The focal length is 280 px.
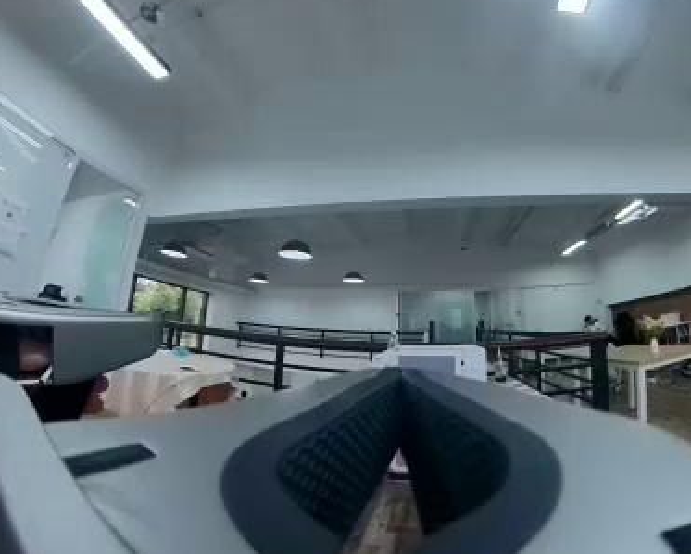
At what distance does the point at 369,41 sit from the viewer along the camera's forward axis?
1.868 m

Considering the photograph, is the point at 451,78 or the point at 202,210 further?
the point at 202,210

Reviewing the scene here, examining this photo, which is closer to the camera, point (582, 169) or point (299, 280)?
point (582, 169)

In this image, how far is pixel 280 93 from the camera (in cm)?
258.2

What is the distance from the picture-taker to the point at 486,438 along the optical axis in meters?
0.066

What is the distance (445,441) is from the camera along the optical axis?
0.277ft

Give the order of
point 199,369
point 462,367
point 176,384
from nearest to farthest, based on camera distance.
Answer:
point 462,367, point 176,384, point 199,369

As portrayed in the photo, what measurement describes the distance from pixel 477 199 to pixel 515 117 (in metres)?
0.864

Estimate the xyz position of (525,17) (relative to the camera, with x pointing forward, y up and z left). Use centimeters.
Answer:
(129.2, 194.1, -129.3)

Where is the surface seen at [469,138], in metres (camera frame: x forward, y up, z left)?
(2.007, 1.148, -1.014)

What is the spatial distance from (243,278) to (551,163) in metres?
5.733

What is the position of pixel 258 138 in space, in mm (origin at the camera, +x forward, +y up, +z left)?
(2710, 1394, 949)

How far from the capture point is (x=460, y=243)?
4.921 metres

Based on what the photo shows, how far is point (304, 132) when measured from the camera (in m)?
2.523

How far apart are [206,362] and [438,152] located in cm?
243.7

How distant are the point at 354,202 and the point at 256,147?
50.74 inches

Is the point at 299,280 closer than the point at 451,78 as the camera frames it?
No

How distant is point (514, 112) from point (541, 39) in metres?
0.682

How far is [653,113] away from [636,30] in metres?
0.882

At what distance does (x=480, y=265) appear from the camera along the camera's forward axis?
4792 millimetres

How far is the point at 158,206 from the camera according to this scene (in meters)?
3.126

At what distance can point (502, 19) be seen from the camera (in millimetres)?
1373

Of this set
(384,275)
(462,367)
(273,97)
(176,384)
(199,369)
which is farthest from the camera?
(384,275)
